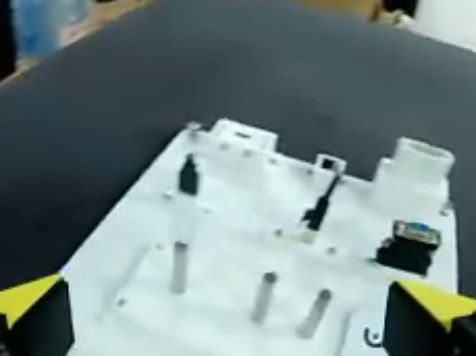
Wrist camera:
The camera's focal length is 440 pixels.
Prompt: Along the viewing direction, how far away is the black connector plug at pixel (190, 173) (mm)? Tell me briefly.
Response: Depth: 302 mm.

